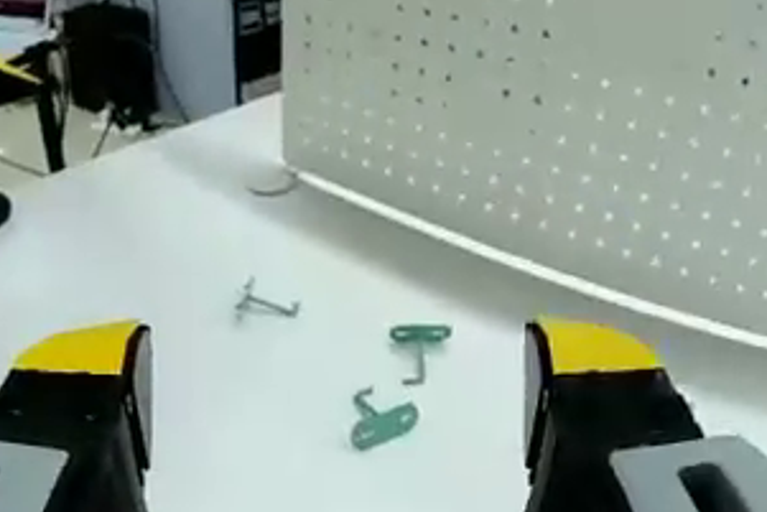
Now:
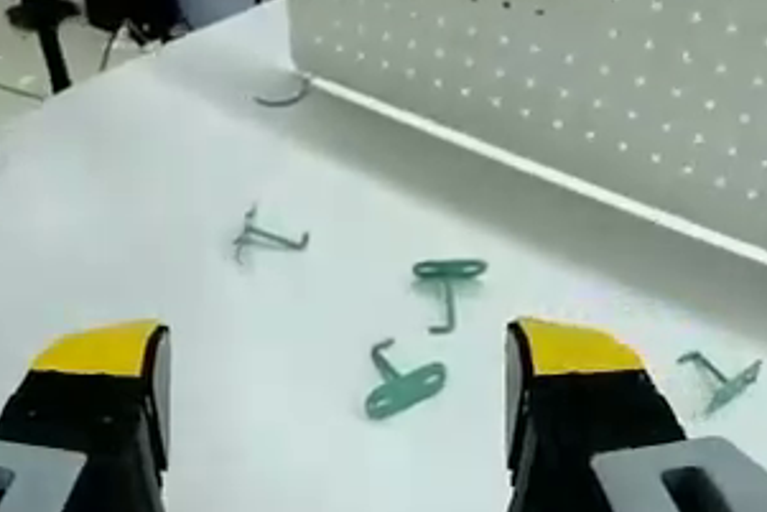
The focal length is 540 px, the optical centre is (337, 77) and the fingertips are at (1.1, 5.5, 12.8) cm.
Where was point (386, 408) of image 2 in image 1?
[368, 440]
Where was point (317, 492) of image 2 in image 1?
[307, 508]
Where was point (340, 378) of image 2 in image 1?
[325, 419]
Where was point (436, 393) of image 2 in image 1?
[409, 430]
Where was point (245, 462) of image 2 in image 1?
[239, 487]
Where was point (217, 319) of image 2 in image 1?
[217, 369]
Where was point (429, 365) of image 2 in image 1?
[404, 405]
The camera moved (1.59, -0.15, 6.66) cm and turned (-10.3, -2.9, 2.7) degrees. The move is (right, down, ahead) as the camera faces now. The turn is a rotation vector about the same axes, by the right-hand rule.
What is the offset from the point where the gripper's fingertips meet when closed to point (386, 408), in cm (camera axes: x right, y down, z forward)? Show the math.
In image 1: (368, 440)
Lens distortion: too large to triangulate
Estimated depth ≈ 22.5 cm
Right of the camera ≈ 2.4 cm
Down from the camera ≈ 16.0 cm
Offset = (right, down, depth) - fingertips = (2.4, 16.0, 22.5) - (1.1, 5.5, 12.8) = (1.3, 10.5, 9.7) cm
Is that point where the fingertips would close? no
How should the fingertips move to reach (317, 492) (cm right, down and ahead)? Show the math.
In image 1: (307, 508)
Lens distortion: too large to triangulate
Estimated depth ≈ 19.2 cm
Right of the camera ≈ -0.9 cm
Down from the camera ≈ 18.9 cm
Offset = (right, down, depth) - fingertips = (-0.9, 18.9, 19.2) - (1.1, 5.5, 12.8) = (-2.0, 13.4, 6.4) cm
Is that point where the fingertips would close? no
